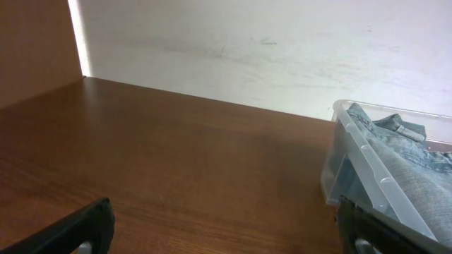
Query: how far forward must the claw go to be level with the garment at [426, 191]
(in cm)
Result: about 8.2 cm
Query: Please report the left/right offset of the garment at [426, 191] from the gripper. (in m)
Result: 0.174 m to the right
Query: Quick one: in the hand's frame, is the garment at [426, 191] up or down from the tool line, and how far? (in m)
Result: 0.064 m down
